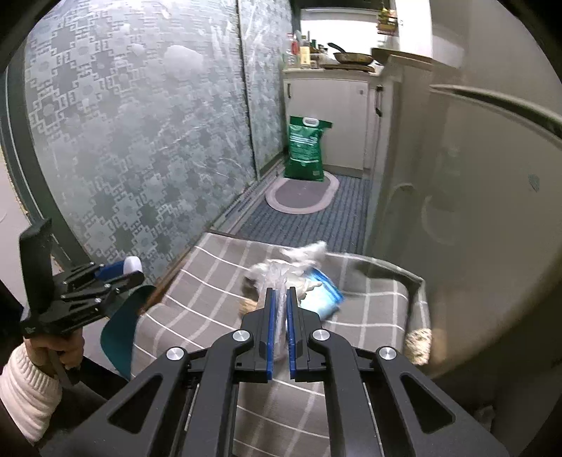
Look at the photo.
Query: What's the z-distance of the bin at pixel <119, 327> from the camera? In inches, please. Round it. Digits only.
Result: 16
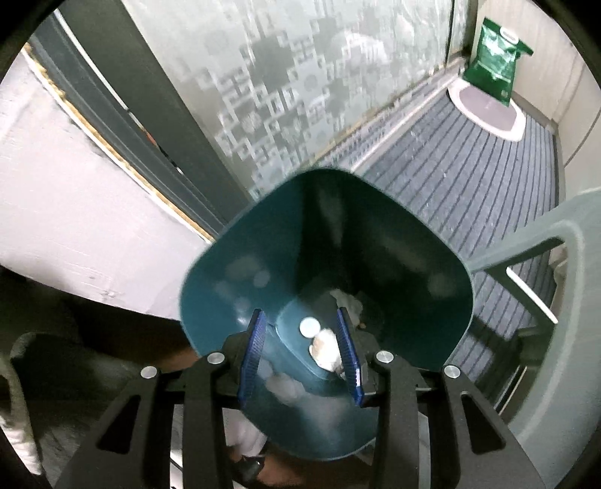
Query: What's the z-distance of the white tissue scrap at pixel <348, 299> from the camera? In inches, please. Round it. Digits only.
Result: 17
